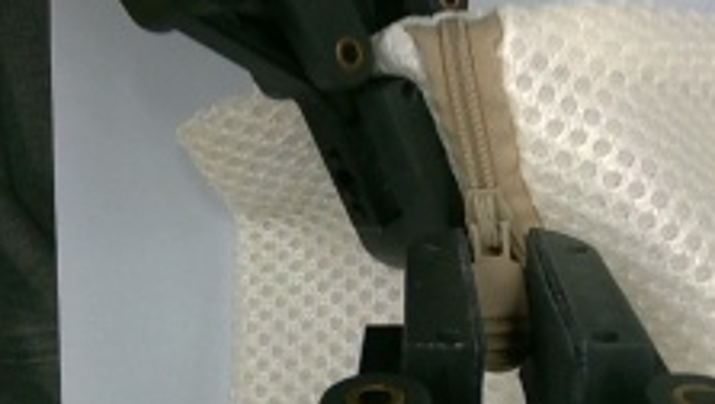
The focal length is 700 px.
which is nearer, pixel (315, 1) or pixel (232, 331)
pixel (315, 1)
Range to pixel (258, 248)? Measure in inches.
6.1
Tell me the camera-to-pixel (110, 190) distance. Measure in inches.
6.4
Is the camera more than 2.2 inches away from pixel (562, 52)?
yes
